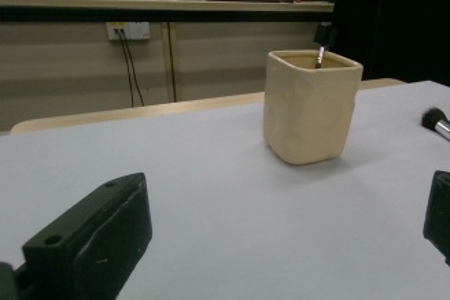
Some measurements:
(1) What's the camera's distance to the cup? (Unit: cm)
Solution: Roughly 28.4 centimeters from the viewpoint.
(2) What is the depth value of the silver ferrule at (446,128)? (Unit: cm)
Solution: Depth: 41.7 centimeters.
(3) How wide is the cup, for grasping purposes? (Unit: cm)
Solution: roughly 9.5 centimeters
